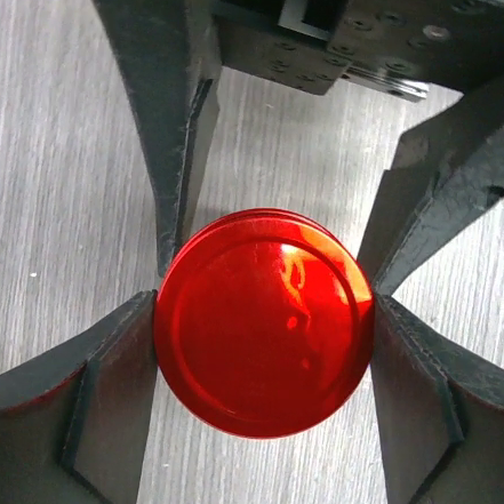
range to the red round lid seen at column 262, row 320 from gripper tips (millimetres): 15
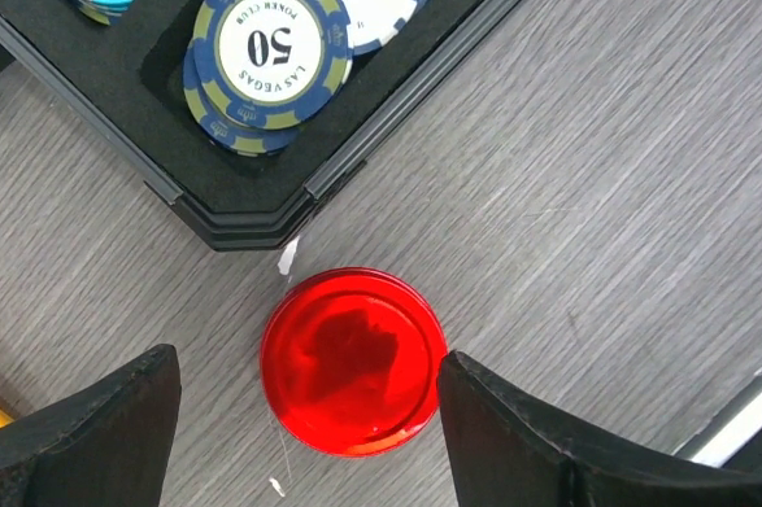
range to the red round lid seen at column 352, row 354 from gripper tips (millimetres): 39
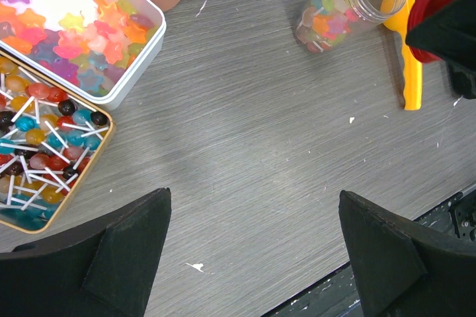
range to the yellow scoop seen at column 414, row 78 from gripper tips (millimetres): 371
